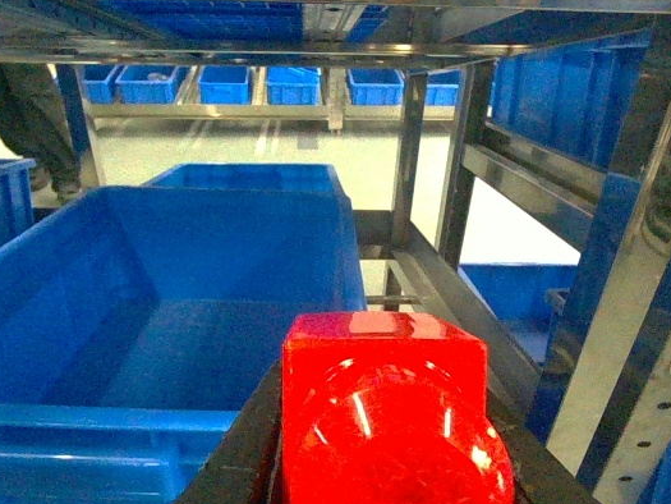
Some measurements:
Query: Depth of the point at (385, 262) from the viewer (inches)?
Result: 42.7 in
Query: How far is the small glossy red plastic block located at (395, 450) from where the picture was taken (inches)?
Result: 2.5 in
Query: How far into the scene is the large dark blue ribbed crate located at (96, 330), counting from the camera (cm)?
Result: 62.4 cm
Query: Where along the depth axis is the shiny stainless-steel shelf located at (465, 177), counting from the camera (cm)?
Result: 103.8 cm
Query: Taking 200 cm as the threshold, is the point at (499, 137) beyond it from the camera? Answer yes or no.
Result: No
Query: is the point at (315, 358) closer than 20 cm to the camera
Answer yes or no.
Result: Yes
